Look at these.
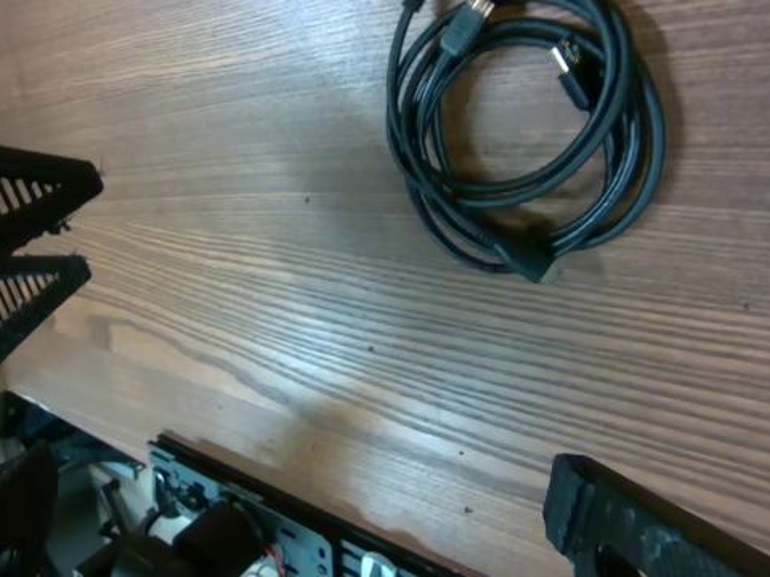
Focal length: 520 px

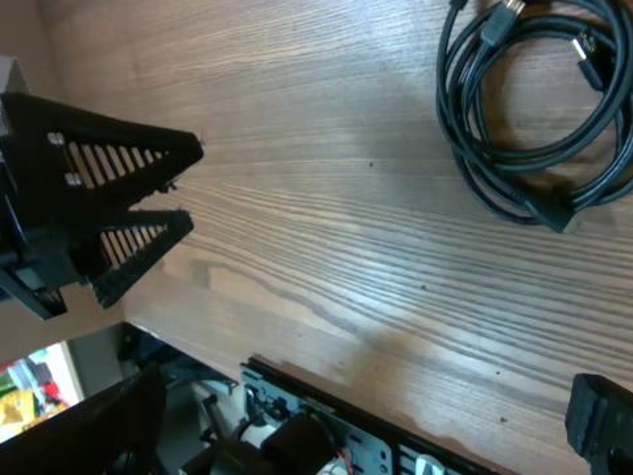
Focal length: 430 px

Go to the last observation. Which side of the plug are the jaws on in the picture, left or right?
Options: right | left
left
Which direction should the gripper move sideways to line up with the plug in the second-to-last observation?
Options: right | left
right
